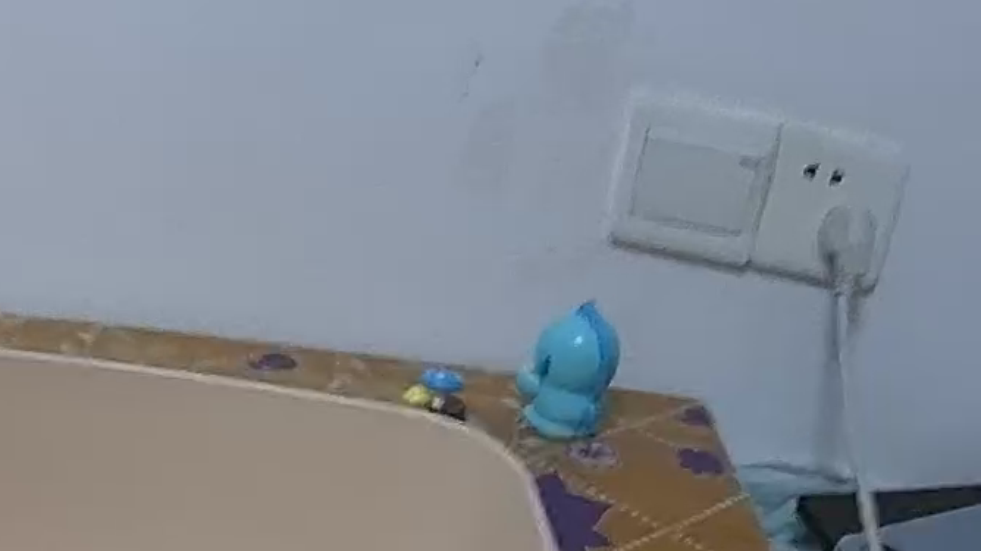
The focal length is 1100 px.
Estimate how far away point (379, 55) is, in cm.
56.4
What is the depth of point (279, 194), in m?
0.607
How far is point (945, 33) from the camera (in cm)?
52.6
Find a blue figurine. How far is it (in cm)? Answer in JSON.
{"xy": [576, 357], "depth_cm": 55.0}
